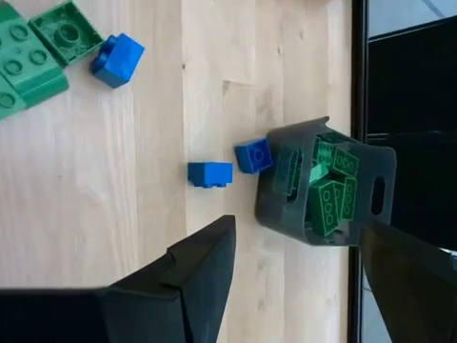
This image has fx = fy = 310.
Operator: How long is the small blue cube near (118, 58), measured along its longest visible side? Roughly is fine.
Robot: 4cm
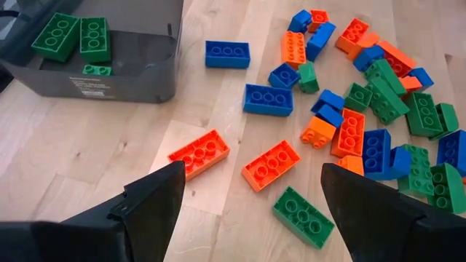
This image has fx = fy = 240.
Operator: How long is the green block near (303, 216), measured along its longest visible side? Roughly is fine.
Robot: 6cm
